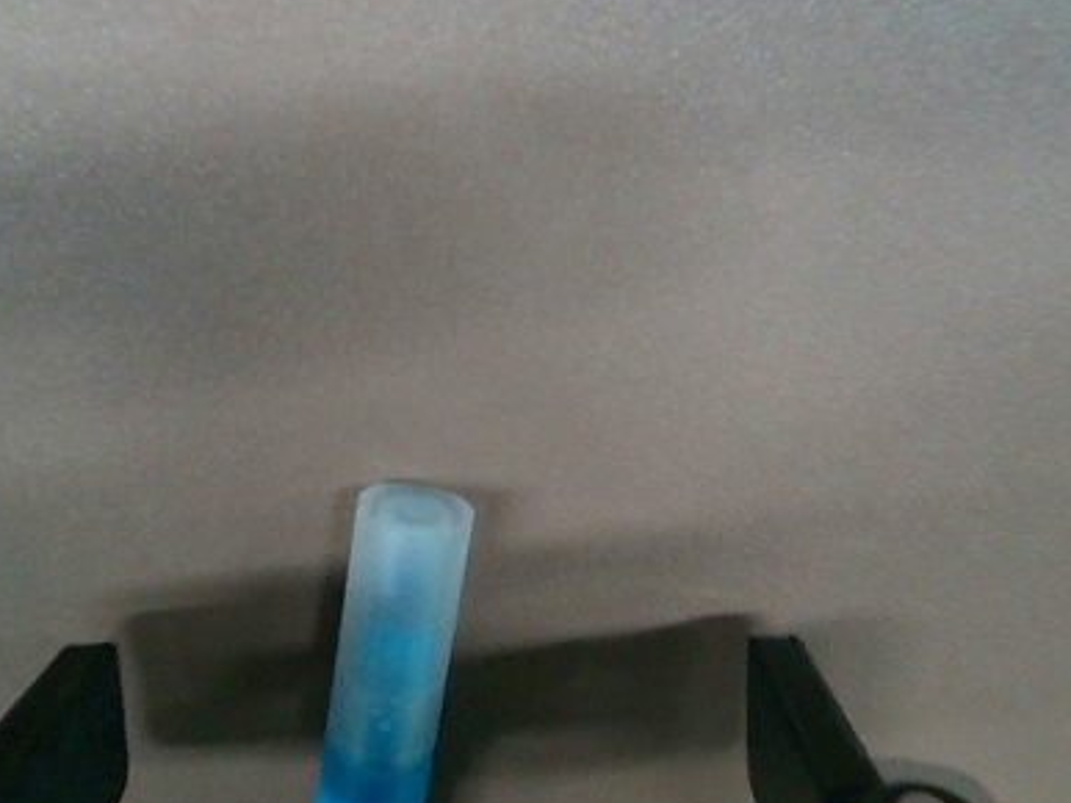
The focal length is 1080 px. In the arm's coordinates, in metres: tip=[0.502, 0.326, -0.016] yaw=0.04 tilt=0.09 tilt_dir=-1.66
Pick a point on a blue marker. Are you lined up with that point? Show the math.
Blue marker: pixel (391, 710)
Where the gripper would land: (437, 660)
Offset right in the image ≈ -0.005 m
Offset up in the image ≈ 0.008 m (measured parallel to the ground, though from here the point appears below the landing spot)
Image right, in the arm's axes = (cos(yaw), sin(yaw)) = (cos(0.04), sin(0.04)) = (0.999, 0.040)
Image up, in the arm's axes = (-sin(yaw), cos(yaw)) = (-0.040, 0.999)
Move = offset right × image right + offset up × image up = -0.005 × (0.999, 0.040) + 0.008 × (-0.040, 0.999) = (-0.005, 0.008) m
Goal = tip + move = (0.502, 0.326) + (-0.005, 0.008) = (0.497, 0.334) m
Distance to move = √((-0.005)² + 0.008²) = 0.009 m
Lined up (within 0.02 m)? 0.009 < 0.02, so yes
